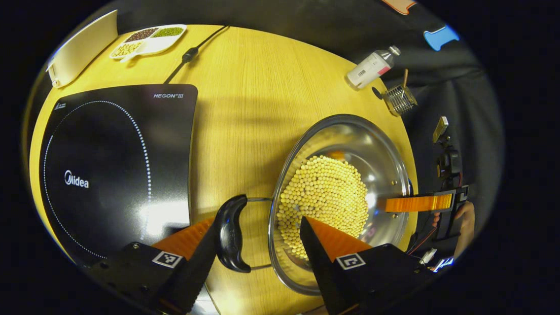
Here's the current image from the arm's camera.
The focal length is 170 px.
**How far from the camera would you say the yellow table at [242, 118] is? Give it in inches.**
The yellow table at [242, 118] sits about 8.4 in away.

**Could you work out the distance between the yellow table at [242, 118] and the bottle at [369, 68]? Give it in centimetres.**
Close to 30.6 cm.

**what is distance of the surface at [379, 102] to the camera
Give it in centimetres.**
The surface at [379, 102] sits about 39.9 cm away.

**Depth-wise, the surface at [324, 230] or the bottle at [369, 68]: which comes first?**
The surface at [324, 230] is closer.

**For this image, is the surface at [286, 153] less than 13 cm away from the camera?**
no

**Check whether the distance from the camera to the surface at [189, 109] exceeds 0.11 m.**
yes

